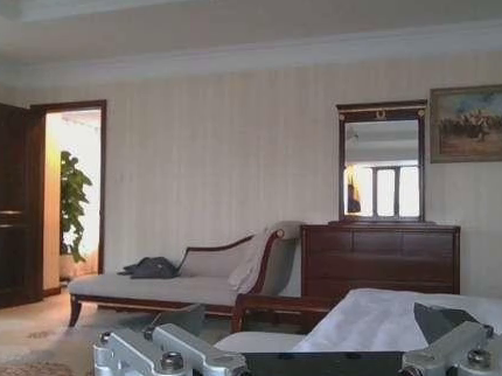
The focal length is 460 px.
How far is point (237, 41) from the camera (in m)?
4.059
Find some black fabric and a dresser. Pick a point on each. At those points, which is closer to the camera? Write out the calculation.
Black fabric: pixel (152, 267), depth ~ 401.4 cm
Dresser: pixel (396, 256), depth ~ 335.4 cm
Compare the depths: 335.4 < 401.4
Closer to the camera: dresser
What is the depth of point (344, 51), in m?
3.946
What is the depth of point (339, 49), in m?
3.961
